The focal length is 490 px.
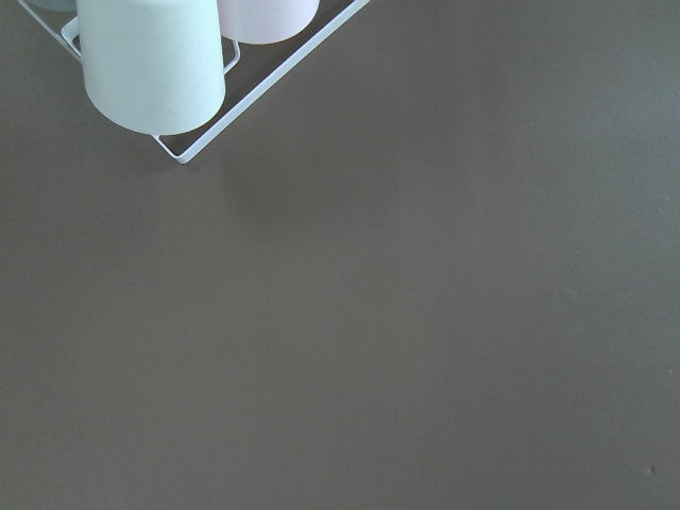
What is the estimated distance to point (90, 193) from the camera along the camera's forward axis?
1.176 feet

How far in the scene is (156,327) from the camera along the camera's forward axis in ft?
1.150

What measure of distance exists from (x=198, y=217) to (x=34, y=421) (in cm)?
18.2

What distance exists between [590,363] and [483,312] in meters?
0.084

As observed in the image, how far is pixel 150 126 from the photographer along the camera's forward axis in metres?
0.267

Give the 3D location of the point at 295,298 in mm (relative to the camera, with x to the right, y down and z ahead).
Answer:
(-32, 29, 354)

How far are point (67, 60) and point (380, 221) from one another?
0.263 meters

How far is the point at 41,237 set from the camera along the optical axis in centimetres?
35.5

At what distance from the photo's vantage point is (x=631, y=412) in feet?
1.149

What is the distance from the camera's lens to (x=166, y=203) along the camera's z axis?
35.9 cm

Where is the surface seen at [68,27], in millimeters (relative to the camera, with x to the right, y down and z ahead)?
(-203, -172, 367)

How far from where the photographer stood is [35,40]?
368 millimetres

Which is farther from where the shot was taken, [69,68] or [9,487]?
[69,68]

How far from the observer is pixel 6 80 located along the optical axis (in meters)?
0.365

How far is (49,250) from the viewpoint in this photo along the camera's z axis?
0.354m

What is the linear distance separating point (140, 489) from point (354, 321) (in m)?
0.187

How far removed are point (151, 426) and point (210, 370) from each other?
5.6cm

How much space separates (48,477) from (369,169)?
0.312 metres

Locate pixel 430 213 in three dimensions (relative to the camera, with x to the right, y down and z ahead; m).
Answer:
(0.066, -0.033, 0.361)
